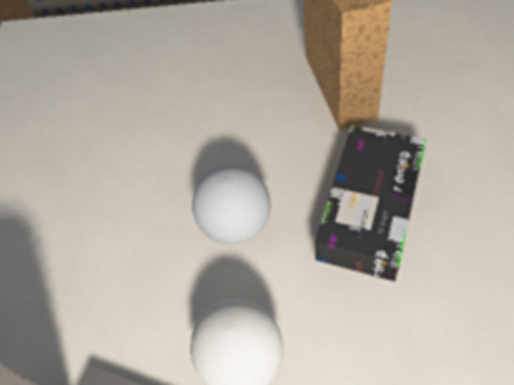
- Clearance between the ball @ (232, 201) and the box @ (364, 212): 0.04 m
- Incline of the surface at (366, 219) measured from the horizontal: 0 degrees
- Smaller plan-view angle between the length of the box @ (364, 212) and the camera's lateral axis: 71 degrees
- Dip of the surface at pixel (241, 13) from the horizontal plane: 0 degrees
